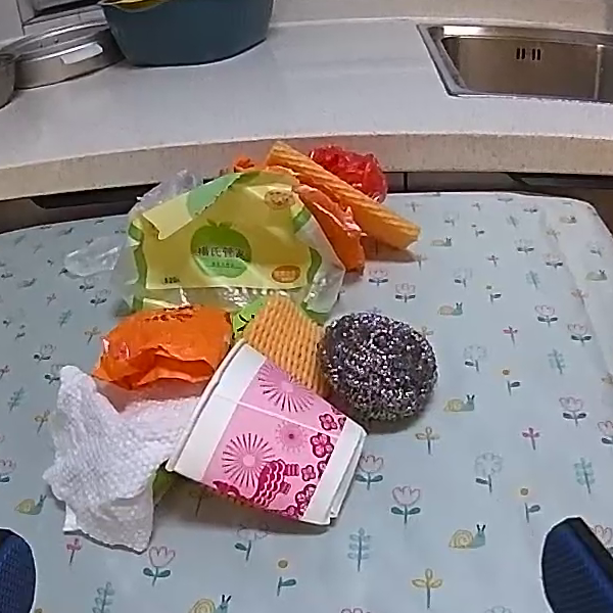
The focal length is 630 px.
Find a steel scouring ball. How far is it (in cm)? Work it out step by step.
Pixel: (376, 364)
Endpoints: (323, 377), (436, 364)
Size in pixels = √((436 - 323)² + (377 - 364)²) = 114 px
True size ≈ 6.9 cm
Distance from the camera = focal length × true size / size in pixels = 630 × 6.9 / 114 = 38.1 cm
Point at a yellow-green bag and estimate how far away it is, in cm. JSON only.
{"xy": [226, 244], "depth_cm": 45.8}
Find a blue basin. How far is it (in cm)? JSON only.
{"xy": [190, 14], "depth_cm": 78.1}
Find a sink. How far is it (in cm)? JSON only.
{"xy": [609, 76], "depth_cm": 90.7}
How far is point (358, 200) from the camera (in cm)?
47.1
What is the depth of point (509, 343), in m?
0.416
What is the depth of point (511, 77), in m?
0.947
